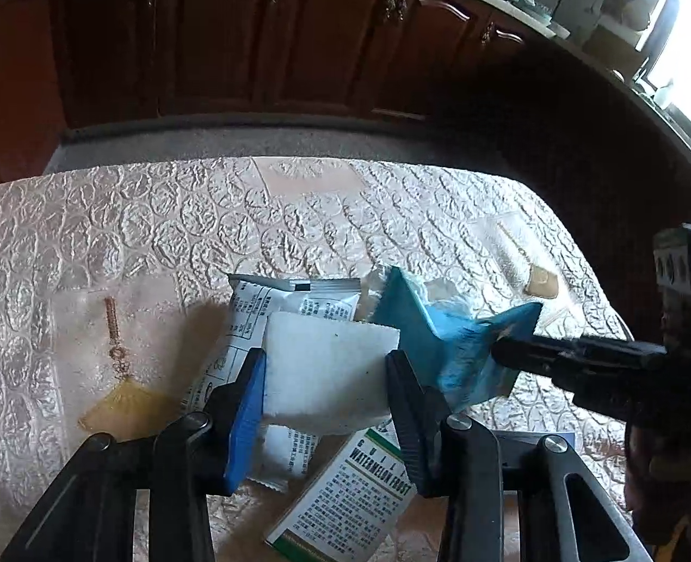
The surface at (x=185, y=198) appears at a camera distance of 25.4 cm.
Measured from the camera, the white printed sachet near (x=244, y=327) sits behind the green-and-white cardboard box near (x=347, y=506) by 3.4 cm.
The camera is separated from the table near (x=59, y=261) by 18.9 cm.
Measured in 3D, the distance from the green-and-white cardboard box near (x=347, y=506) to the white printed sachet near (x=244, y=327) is 11.2 cm.
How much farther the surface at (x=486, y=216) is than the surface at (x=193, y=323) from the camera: 15.1 cm.
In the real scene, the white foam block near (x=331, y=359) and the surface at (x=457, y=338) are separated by 8.2 cm, point to point.
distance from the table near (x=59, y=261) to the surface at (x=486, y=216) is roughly 42.1 cm
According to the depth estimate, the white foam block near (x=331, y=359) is 11.6 cm from the camera.
